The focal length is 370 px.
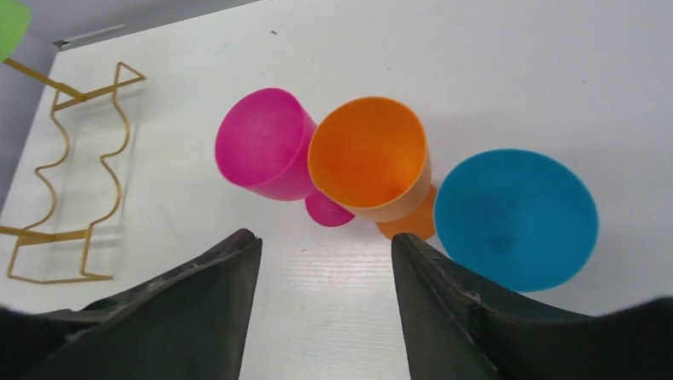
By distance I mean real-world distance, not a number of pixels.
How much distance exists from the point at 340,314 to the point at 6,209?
26.13 inches

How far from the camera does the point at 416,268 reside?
0.354 ft

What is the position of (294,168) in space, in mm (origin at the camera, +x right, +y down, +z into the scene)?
(-31, -16, 276)

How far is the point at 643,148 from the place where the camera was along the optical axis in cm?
34.2

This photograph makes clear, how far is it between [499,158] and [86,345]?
8.91 inches

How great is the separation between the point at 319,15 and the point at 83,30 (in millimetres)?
527

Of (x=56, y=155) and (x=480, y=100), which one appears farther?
(x=56, y=155)

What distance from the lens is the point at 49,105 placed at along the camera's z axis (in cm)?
70.7

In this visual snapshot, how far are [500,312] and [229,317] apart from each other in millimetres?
72

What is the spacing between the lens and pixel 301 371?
38.7 cm

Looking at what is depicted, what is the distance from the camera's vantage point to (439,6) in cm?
46.7

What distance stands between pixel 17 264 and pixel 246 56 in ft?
1.676

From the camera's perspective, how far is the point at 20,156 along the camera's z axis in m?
0.686

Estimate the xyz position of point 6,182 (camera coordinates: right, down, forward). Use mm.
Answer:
(-651, -15, 710)

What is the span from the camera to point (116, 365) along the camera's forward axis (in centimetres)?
5.4

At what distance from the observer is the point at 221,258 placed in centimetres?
10.4

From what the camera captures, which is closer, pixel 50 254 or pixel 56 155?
pixel 50 254

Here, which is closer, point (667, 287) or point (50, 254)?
point (667, 287)

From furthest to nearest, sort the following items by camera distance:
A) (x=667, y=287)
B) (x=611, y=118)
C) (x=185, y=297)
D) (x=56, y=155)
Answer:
(x=56, y=155), (x=611, y=118), (x=667, y=287), (x=185, y=297)

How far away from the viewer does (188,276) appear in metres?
0.091

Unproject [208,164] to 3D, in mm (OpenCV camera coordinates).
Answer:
(-181, -36, 519)

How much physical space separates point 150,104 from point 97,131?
0.382 ft

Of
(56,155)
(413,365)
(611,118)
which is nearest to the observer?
(413,365)
